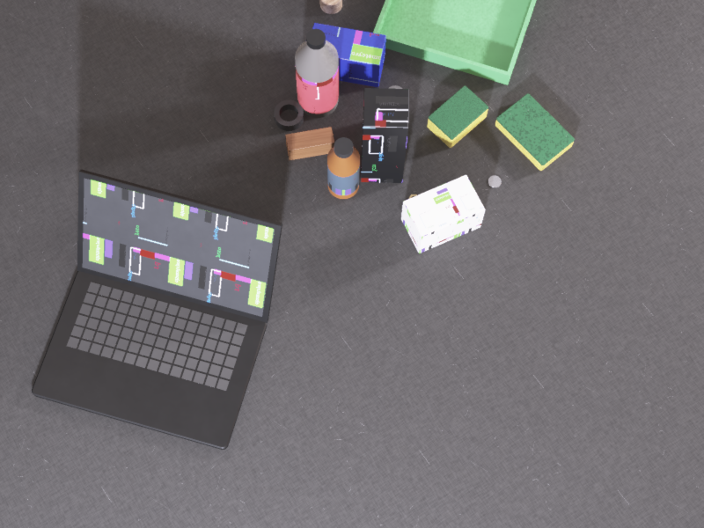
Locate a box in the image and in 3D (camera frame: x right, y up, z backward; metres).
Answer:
[385, 135], at (0.051, 0.197, -1.924)

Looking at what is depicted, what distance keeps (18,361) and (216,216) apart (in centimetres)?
40.3

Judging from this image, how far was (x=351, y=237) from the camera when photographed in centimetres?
205.5

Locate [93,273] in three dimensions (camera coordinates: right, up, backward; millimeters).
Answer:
(-414, -15, -2013)

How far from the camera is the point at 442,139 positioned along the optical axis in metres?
2.112

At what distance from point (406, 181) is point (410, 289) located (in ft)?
0.627

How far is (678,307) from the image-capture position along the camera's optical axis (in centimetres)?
201.8

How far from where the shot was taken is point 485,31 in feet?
7.185

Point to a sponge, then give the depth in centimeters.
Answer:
[534,131], 209.8 centimeters

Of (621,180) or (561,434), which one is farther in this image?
(621,180)

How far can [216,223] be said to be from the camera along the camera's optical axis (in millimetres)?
1894

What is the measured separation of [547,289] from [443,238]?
7.36 inches

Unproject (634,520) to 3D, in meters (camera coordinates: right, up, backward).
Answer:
(0.426, -0.387, -1.898)

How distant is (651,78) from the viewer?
7.098 ft

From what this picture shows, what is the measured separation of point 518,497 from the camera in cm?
190.8

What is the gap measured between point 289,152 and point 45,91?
0.440 meters

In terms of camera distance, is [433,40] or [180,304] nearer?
[180,304]

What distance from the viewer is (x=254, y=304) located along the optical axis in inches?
77.62
